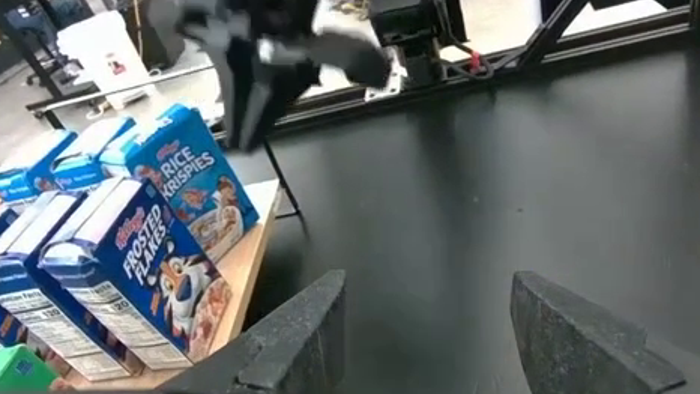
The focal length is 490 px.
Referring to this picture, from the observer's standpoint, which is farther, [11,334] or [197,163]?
[197,163]

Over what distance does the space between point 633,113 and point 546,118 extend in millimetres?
89

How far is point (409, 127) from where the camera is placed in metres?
0.616

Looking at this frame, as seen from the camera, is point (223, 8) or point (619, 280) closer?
point (223, 8)

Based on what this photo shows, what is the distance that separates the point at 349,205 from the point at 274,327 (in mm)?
448

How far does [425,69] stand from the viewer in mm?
641

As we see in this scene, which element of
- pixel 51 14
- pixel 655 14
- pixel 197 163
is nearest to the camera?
pixel 197 163

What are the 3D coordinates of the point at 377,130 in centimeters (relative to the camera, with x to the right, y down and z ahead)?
(3.7, -8.6, 63.3)

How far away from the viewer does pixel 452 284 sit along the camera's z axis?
0.393 m

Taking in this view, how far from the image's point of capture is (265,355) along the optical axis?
67 mm

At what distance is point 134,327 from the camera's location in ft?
1.017

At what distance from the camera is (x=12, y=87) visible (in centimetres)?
499.1

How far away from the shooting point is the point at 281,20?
32.6 centimetres

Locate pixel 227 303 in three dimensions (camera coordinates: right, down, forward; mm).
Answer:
(-94, 82, 383)

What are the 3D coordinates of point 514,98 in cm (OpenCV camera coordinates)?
(20.5, -12.2, 59.2)

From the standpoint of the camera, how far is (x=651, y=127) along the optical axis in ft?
1.539

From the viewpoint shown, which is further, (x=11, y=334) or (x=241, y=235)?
(x=241, y=235)

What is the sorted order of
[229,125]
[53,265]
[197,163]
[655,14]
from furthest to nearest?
[655,14]
[197,163]
[229,125]
[53,265]

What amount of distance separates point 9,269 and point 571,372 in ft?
1.052

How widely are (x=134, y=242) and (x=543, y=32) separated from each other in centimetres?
51.9

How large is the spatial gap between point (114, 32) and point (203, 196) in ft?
11.739

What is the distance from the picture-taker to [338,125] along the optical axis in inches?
26.50

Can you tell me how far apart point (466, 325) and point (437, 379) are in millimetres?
48
